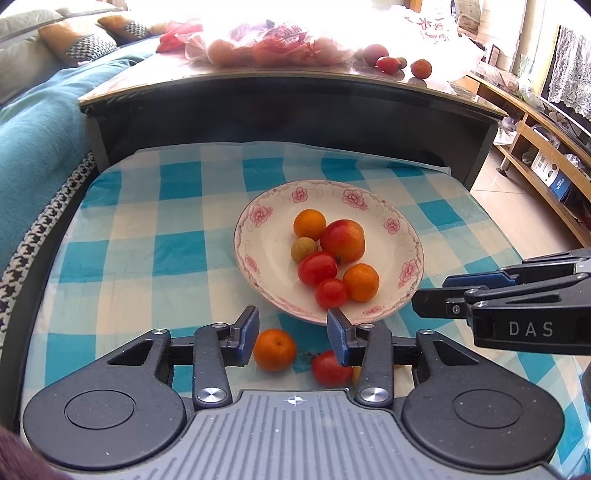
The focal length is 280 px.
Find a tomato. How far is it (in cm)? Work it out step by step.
Location: (318, 267)
Edges: (298, 276), (335, 260)
Span in pixels = √((335 − 298)² + (276 − 260)²) = 40 px
True span ≈ 3.5 cm
Depth = focal length × true span / span in pixels = 280 × 3.5 / 40 = 24.5 cm
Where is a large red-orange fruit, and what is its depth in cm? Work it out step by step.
Location: (343, 237)
Edges: (319, 241), (364, 241)
Span in pixels = 364 − 319 = 45 px
True span ≈ 4.2 cm
Depth = focal length × true span / span in pixels = 280 × 4.2 / 45 = 26.1 cm
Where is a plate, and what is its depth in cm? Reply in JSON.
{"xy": [263, 234], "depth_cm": 28.3}
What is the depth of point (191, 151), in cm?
33.1
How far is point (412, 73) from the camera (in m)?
0.359
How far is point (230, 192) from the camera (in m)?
0.341
